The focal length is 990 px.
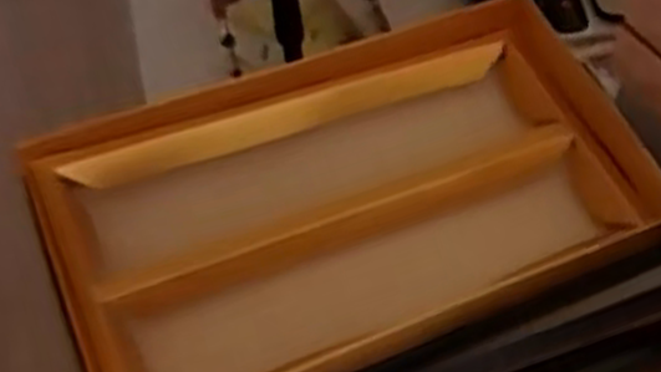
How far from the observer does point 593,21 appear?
92.6 centimetres

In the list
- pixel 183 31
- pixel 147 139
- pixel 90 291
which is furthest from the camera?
pixel 183 31

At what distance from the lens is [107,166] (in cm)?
68.5

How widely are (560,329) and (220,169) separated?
0.26 metres

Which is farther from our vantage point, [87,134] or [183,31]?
[183,31]

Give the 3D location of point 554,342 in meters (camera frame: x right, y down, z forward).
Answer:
(0.148, 0.104, 0.643)

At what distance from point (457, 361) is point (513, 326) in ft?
0.14

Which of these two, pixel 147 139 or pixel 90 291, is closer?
pixel 90 291

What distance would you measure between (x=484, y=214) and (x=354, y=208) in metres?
0.10

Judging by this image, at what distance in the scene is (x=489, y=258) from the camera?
0.70 meters

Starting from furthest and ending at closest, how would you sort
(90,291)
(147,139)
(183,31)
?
(183,31)
(147,139)
(90,291)

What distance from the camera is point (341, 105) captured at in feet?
2.38

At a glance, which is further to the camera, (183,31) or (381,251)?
(183,31)

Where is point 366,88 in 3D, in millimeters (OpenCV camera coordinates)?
(27, -70, 726)

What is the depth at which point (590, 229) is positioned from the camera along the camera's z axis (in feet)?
2.33

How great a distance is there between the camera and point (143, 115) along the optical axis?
2.243 ft

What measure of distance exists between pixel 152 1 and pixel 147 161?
1.756 ft

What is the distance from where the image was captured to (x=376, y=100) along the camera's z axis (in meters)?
0.73

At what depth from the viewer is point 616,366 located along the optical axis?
67.9 centimetres

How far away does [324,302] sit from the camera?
680mm

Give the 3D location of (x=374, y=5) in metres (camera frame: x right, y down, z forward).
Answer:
(0.044, -0.180, 1.002)

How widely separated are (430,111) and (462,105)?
0.03m

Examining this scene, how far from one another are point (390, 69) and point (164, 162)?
17.5 centimetres
